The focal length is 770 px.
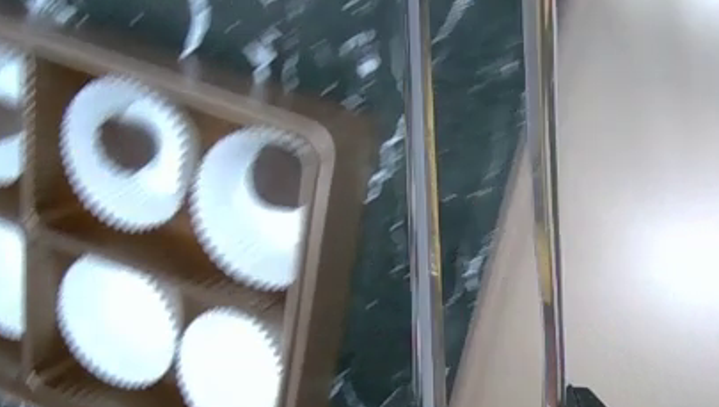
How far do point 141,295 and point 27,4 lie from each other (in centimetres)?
16.4

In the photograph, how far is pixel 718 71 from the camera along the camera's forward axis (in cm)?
30.7

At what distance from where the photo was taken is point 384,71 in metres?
0.374

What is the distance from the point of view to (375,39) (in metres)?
0.373

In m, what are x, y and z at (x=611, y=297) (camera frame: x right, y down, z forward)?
(0.119, 0.044, 0.348)

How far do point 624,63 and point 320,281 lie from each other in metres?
0.169

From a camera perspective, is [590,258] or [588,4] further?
[590,258]

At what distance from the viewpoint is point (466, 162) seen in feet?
1.202

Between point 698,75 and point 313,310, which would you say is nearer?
point 698,75

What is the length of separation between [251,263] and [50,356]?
5.90 inches

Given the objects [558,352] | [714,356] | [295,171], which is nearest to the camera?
[714,356]

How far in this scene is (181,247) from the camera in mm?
422

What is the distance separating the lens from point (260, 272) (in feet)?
1.293

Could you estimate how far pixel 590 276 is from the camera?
35.1cm

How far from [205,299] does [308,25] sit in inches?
5.85

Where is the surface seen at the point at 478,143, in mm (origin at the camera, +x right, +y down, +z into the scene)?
(56, -28, 362)

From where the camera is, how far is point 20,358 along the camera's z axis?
47.7cm

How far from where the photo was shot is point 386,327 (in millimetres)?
408

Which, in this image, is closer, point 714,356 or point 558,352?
point 714,356

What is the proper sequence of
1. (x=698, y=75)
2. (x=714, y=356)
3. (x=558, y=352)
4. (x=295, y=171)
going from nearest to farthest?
(x=698, y=75), (x=714, y=356), (x=558, y=352), (x=295, y=171)

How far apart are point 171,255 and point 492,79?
0.628 feet

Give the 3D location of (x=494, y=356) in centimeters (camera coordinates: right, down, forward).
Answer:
(6.8, 7.7, 38.2)

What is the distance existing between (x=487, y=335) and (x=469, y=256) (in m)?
0.042
